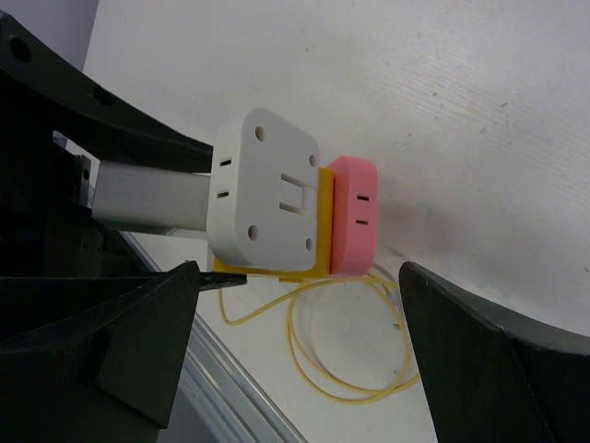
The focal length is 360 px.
Copying the photo's arrangement of the pink plug and the white adapter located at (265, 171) onto a shelf, which side would the pink plug occupy, left or right?
=> right
If a scanner read this picture from top to bottom, which of the yellow socket block located at (320, 271) or the white adapter would get scanned first?
=> the white adapter
If the aim is to nudge the pink plug so it ends up nearer the white adapter, should the gripper contact the pink plug on its left or right side from the camera's perspective?
=> right
Turn the image a quarter turn counterclockwise. Which of the yellow socket block located at (320, 271) or the white adapter would then be further left?
=> the white adapter
